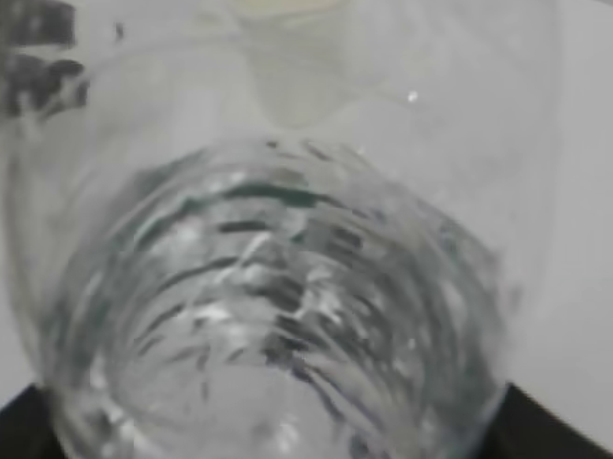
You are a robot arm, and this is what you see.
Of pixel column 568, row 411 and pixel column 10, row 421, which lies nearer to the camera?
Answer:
pixel column 10, row 421
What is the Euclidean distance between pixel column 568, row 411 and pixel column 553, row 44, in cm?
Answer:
28.8
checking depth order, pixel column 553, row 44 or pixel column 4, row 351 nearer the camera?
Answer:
pixel column 4, row 351
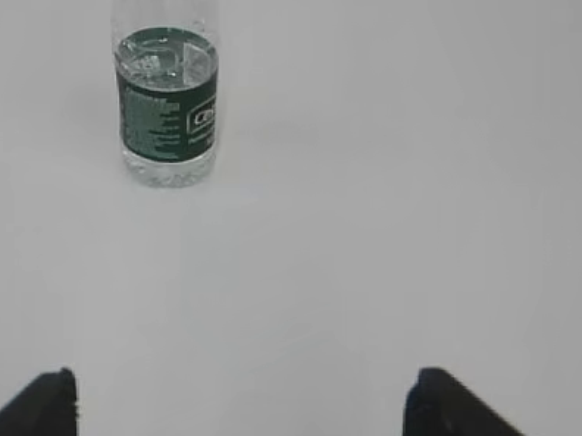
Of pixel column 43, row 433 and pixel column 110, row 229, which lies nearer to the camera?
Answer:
pixel column 43, row 433
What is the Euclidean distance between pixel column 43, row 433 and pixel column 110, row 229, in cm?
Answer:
33.7
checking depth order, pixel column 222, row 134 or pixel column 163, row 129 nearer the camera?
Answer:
pixel column 163, row 129
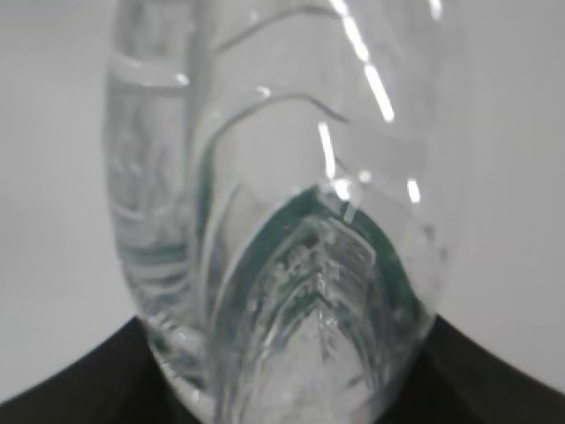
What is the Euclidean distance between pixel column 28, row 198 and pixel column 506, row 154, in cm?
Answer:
40.4
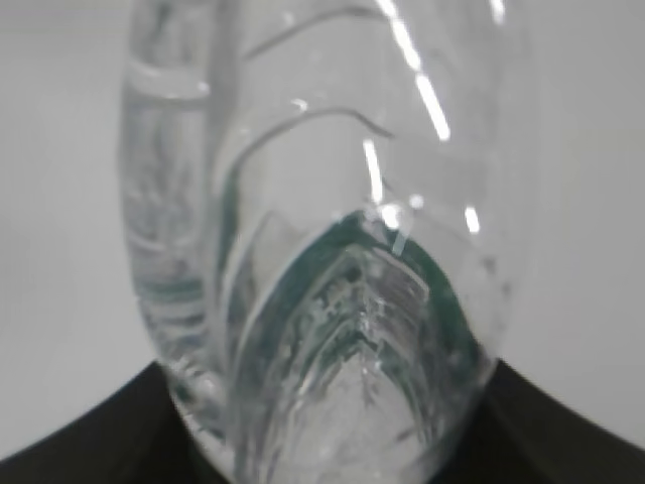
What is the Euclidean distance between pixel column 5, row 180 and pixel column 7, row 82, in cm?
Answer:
6.9
